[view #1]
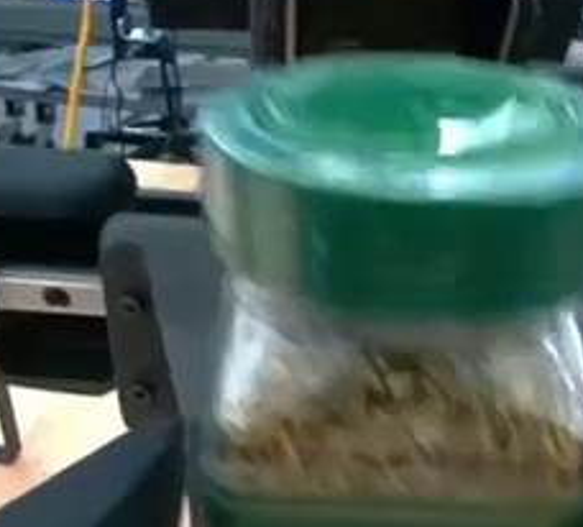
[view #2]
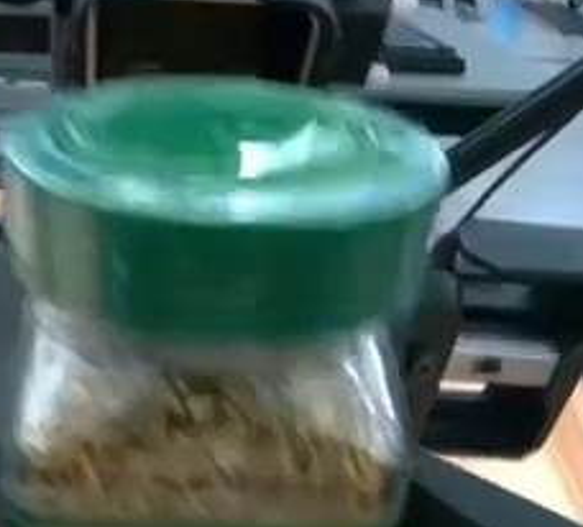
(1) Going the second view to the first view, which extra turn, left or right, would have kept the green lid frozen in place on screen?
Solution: Right.
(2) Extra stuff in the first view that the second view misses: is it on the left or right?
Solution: Left.
